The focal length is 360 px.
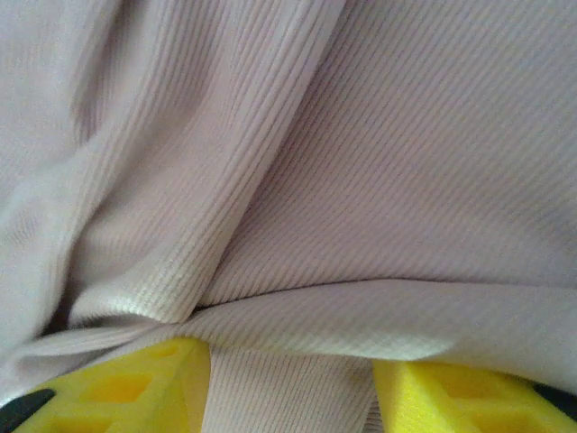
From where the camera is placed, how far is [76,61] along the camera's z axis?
0.093 metres

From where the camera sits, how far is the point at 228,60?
0.082 metres

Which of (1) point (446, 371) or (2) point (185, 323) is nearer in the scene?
(1) point (446, 371)

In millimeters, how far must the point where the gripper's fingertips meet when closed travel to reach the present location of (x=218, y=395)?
26

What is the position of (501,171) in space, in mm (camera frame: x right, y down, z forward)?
(47, -10, 75)

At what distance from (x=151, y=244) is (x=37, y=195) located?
4.5 centimetres

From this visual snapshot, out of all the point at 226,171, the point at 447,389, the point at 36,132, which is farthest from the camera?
the point at 36,132

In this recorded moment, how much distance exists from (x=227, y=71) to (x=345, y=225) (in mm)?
46

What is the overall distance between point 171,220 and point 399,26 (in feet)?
0.230

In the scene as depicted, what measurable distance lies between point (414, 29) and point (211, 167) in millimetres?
54

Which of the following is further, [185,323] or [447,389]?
[185,323]

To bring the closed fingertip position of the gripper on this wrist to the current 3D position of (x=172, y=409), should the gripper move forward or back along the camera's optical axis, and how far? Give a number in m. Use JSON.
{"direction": "back", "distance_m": 0.027}

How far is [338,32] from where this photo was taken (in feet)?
0.244

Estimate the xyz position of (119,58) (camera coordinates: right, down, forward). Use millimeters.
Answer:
(-42, -41, 89)

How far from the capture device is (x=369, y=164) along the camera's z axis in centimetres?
8.2

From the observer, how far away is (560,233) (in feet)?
0.251

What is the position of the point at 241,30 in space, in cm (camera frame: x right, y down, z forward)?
(-0.9, -4.1, 7.7)

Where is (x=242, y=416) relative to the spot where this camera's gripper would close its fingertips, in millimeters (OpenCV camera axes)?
(-13, 21, 7)

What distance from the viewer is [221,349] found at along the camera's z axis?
94 millimetres

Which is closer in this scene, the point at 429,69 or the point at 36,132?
the point at 429,69

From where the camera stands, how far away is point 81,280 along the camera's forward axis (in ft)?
0.376

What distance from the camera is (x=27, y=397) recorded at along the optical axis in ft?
0.203

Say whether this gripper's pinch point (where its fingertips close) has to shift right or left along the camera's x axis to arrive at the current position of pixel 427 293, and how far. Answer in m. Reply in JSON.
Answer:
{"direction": "right", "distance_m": 0.029}

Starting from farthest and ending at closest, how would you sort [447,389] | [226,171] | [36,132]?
[36,132], [226,171], [447,389]

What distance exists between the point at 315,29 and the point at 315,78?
0.010m

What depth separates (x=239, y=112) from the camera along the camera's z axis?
8.1cm
